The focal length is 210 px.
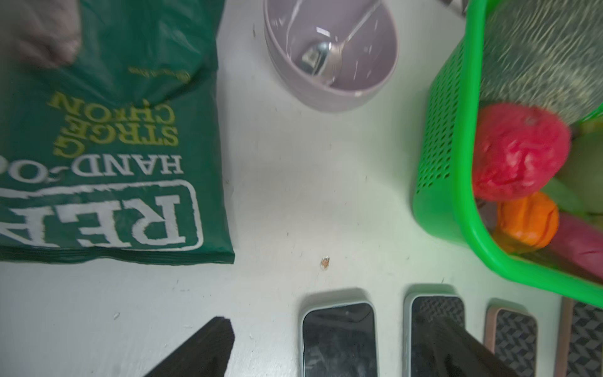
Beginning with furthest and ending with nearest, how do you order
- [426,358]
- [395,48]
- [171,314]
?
1. [426,358]
2. [395,48]
3. [171,314]

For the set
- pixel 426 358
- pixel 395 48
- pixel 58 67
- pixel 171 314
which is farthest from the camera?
pixel 426 358

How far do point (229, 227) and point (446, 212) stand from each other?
195 mm

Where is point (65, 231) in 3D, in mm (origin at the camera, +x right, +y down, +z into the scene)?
(-150, 23, 130)

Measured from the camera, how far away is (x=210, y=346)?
0.080 meters

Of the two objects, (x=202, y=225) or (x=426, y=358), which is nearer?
(x=202, y=225)

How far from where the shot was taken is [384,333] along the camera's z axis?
22.1cm

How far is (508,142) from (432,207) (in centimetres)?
7.5

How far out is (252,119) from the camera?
0.216 metres

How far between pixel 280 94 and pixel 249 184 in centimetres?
9.9

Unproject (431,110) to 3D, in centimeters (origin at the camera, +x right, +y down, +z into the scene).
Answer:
(14.8, -9.0, 25.1)

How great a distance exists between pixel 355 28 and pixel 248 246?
0.245 m

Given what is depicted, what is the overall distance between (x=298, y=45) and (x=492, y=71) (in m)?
0.192

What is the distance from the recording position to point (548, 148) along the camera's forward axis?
166mm

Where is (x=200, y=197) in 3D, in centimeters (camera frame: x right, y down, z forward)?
(-8.0, 0.5, 15.8)

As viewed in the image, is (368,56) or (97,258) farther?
(368,56)

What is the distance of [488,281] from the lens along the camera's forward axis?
267 millimetres

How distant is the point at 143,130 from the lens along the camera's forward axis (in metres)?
0.150

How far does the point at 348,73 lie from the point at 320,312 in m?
0.249

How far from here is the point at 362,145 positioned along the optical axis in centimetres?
24.8

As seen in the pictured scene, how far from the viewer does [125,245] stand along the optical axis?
0.461ft

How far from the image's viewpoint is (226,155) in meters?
0.202

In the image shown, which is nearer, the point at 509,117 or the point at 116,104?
the point at 116,104
